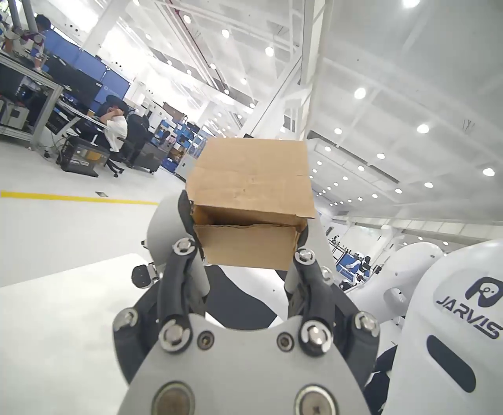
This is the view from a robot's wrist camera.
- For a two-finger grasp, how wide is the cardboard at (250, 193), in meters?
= 0.071
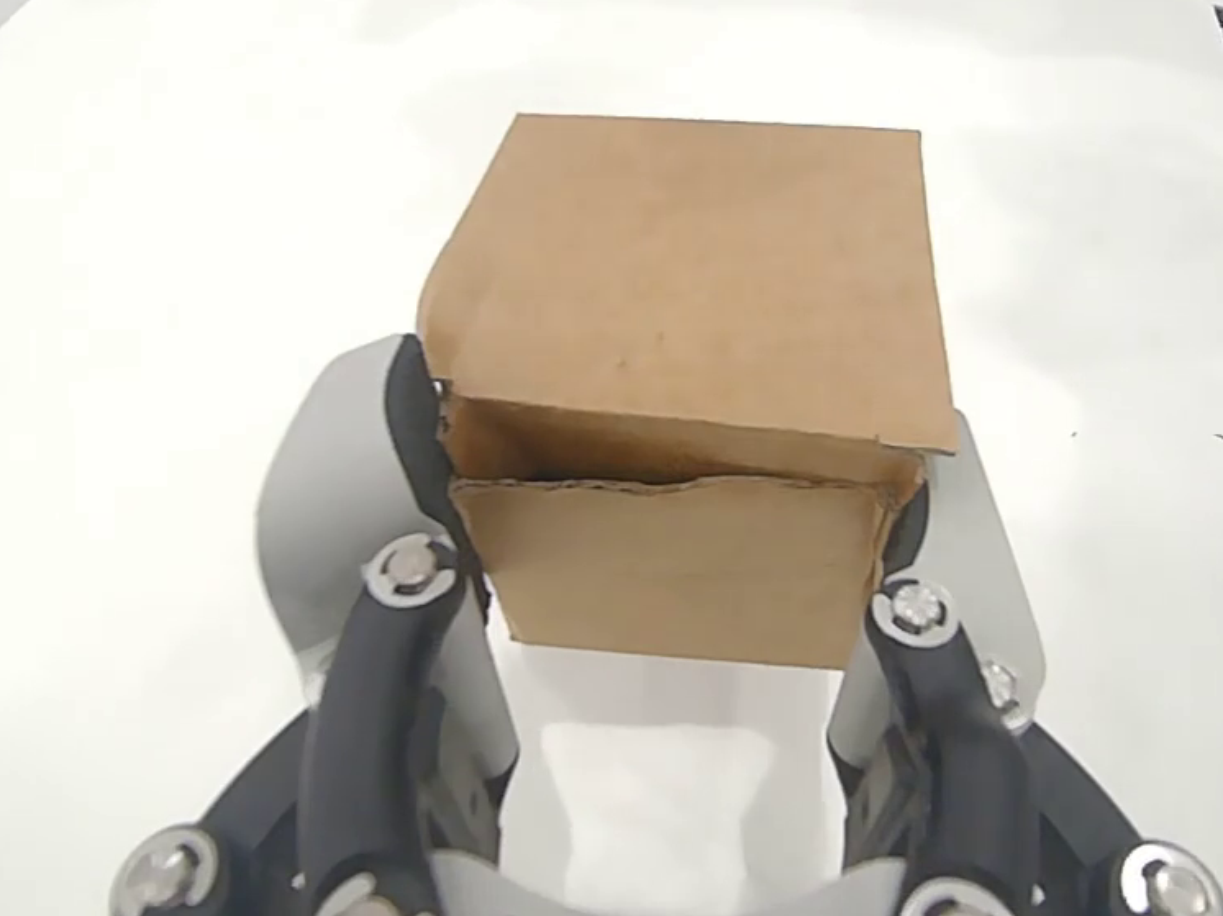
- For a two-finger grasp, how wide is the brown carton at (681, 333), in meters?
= 0.070
